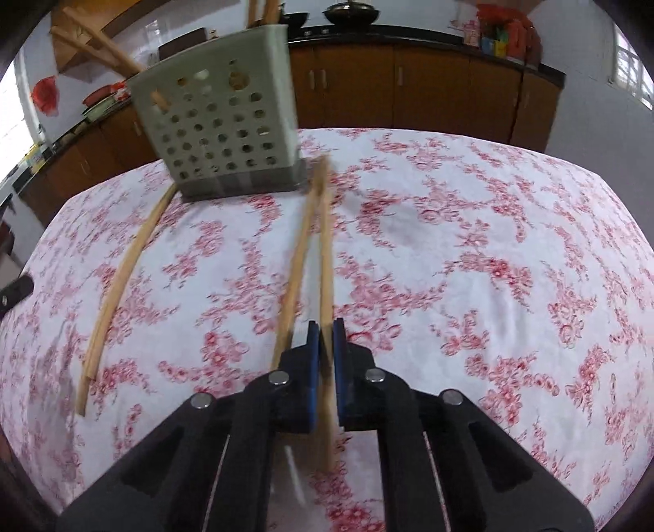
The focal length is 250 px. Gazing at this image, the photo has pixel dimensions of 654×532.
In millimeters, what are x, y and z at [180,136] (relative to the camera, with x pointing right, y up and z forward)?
(-124, 111, 167)

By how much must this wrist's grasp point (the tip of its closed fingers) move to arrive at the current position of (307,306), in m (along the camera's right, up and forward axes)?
(-0.012, 0.014, 0.013)

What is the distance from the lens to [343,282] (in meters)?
0.15

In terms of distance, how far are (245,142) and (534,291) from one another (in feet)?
0.81

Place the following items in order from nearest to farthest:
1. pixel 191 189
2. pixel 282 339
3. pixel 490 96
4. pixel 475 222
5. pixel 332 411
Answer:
pixel 332 411 → pixel 282 339 → pixel 475 222 → pixel 191 189 → pixel 490 96

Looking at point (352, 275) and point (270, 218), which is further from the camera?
point (270, 218)

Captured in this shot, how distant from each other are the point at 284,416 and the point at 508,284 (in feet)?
0.52

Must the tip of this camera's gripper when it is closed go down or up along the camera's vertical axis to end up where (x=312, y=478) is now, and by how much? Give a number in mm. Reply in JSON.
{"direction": "down", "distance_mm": 60}

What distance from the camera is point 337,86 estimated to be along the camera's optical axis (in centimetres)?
103.0

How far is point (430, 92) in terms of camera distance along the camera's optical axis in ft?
3.30

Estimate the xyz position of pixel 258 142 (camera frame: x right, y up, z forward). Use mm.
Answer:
(-54, 100, 179)

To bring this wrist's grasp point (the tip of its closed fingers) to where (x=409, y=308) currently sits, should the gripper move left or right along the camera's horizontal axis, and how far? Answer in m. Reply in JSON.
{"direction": "right", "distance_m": 0.046}

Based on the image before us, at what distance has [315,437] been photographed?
9.8 cm

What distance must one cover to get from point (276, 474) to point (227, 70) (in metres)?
0.24

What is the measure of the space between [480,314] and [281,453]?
0.13 m

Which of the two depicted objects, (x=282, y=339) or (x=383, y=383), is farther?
(x=282, y=339)

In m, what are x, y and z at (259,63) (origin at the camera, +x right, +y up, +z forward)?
(-0.044, 0.136, 0.123)

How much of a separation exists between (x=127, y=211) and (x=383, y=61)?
1.27 metres

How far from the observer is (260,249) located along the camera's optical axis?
17.3 cm

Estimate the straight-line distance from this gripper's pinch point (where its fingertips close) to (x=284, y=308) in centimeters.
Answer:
3.0

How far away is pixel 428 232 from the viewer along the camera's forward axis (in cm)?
17.2

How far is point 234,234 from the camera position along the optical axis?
0.18 meters

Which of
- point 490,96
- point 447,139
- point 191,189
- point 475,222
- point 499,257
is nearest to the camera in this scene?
point 499,257

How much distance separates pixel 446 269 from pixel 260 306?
120 millimetres

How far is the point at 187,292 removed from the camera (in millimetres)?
154

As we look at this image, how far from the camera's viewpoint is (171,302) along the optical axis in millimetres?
150

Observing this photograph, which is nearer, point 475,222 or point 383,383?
point 383,383
